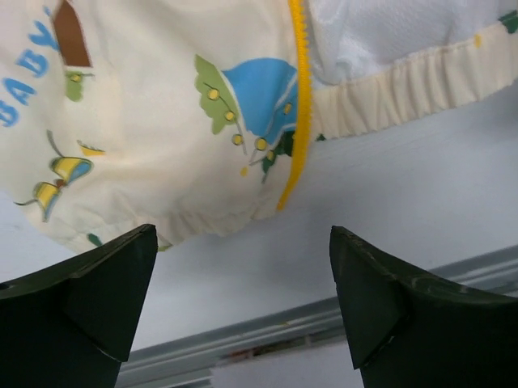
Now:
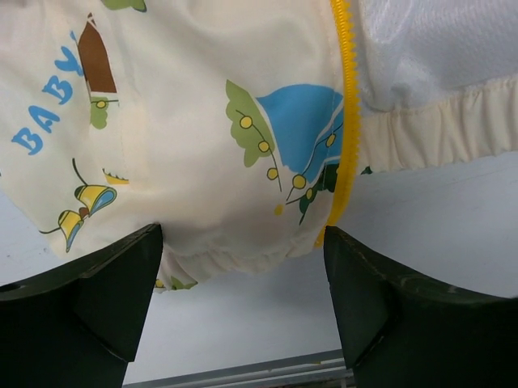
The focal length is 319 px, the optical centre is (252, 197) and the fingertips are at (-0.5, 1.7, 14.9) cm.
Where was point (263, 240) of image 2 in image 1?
[231, 200]
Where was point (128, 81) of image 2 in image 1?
[102, 55]
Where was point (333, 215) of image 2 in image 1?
[293, 177]
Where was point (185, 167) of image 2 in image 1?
[158, 137]
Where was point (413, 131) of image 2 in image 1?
[356, 100]
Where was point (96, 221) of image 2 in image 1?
[73, 191]
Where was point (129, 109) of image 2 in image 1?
[103, 82]
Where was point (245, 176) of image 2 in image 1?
[213, 143]
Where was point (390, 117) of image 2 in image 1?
[338, 90]
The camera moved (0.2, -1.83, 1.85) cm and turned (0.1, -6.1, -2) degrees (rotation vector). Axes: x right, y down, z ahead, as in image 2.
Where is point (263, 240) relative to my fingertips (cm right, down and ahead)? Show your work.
Match in image 1: (231, 200)
Lens distortion: small
Without the rotation = (231, 200) rotated by (-0.1, 6.1, 2) degrees = (265, 200)
Parallax in y = 200 - 240 = -40 px
Pixels from centre = 200 - 197 = 3 px
Depth = (focal length * move down - pixels from centre * move ahead) / parallax = (319 * (-1.83) - 3 * 1.85) / (-40) = (-583.77 - 5.55) / (-40) = -589.32 / (-40) = 14.7 cm
Right of the camera = (x - centre x) * depth / focal length = (263 - 252) * 14.7 / 319 = 0.5 cm
Down from the camera = (y - centre y) * depth / focal length = (240 - 197) * 14.7 / 319 = 2.0 cm
Offset = (right, down, depth) - fingertips = (0.5, 2.0, 14.7) - (-0.5, 1.7, 14.9) = (1.0, 0.3, -0.2) cm
If I closed now, would that point be between the fingertips? yes
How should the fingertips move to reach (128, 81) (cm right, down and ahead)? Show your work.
Match in image 1: (102, 55)
Lens distortion: small
Without the rotation = (102, 55) rotated by (-0.1, 6.1, 2) degrees = (146, 57)
Parallax in y = 57 - 81 = -24 px
Pixels from centre = 57 - 197 = -140 px
Depth = (focal length * move down - pixels from centre * move ahead) / parallax = (319 * (-1.83) - (-140) * 1.85) / (-24) = (-583.77 - (-259)) / (-24) = -324.77 / (-24) = 13.5 cm
Right of the camera = (x - centre x) * depth / focal length = (128 - 252) * 13.5 / 319 = -5.2 cm
Down from the camera = (y - centre y) * depth / focal length = (81 - 197) * 13.5 / 319 = -4.9 cm
Offset = (right, down, depth) - fingertips = (-5.2, -4.9, 13.5) - (-0.5, 1.7, 14.9) = (-4.7, -6.6, -1.4) cm
If I closed now, would that point be between the fingertips? no
